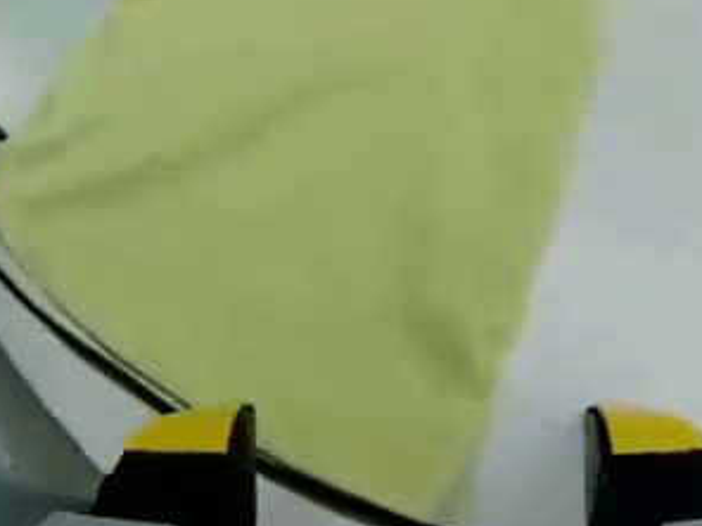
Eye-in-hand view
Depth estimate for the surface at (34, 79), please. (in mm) I'd estimate 357 millimetres.
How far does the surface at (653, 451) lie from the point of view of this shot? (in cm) Approximately 8.0 centimetres.
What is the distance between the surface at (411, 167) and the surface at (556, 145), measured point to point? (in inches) I'd say 2.0 inches.
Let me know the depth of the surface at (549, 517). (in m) I'd say 0.110 metres.
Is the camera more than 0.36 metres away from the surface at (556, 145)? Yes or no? no
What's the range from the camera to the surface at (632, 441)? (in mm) About 84 millimetres from the camera.
